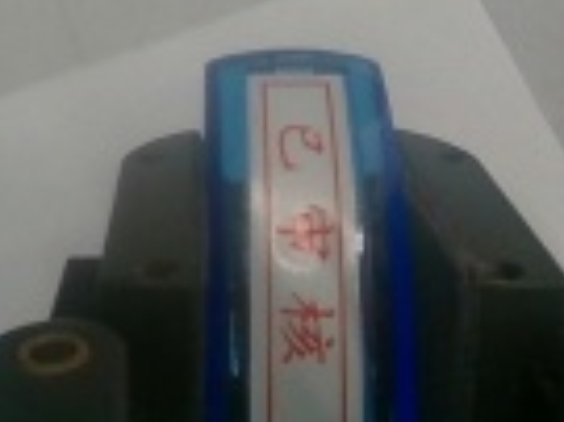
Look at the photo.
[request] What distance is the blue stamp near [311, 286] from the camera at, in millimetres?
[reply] 74 millimetres
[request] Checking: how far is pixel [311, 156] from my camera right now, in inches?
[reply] 3.0 inches
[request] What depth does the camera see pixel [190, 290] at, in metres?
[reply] 0.071 metres
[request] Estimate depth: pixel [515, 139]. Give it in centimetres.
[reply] 15.2 centimetres
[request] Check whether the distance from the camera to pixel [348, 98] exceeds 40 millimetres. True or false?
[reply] true
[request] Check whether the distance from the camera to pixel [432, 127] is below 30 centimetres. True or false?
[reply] true
